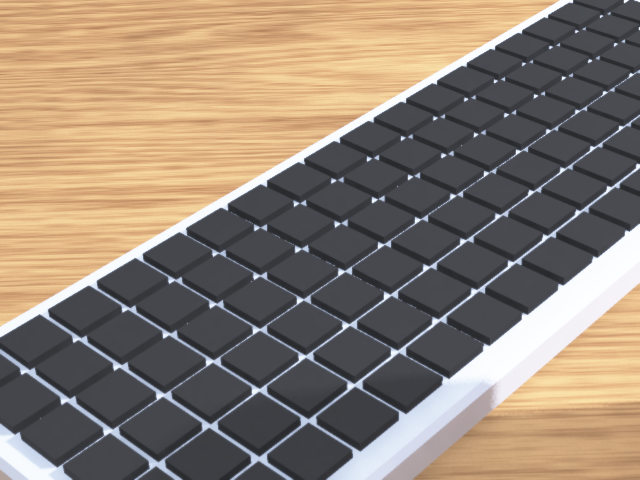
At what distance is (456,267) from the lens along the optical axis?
396mm

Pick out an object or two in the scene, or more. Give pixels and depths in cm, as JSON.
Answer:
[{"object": "keyboard", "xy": [354, 281], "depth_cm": 39.2}]

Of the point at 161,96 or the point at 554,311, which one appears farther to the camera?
the point at 161,96

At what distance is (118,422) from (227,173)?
153 millimetres

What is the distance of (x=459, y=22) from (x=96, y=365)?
0.929 ft

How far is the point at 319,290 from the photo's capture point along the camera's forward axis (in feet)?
1.27

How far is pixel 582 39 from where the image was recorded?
0.52 meters

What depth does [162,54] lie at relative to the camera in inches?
22.12

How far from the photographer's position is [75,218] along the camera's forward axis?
45.7cm

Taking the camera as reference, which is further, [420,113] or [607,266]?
[420,113]

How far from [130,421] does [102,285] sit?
0.07 m

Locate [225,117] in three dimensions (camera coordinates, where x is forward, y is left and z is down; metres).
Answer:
(0.513, 0.038, -0.050)

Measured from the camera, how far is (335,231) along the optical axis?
414 millimetres

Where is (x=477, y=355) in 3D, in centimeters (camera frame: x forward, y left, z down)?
(36.5, -4.6, 3.3)

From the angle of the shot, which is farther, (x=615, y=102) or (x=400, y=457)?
(x=615, y=102)

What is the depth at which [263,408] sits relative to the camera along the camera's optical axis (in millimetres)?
346

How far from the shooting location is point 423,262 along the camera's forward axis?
402 mm

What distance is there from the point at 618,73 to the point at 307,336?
19.7 centimetres
